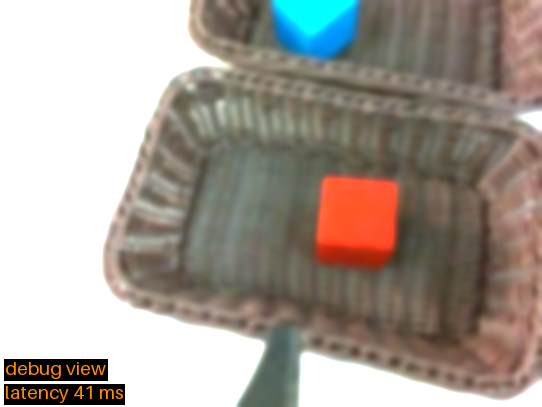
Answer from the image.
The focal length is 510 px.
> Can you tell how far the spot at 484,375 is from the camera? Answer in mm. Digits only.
309
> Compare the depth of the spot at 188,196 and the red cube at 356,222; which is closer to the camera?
red cube at 356,222
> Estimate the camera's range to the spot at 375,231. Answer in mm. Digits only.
338
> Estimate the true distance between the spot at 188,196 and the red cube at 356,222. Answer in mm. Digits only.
138
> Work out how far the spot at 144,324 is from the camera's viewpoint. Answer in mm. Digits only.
388
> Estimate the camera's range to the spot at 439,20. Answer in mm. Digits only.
455
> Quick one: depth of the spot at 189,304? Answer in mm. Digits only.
328
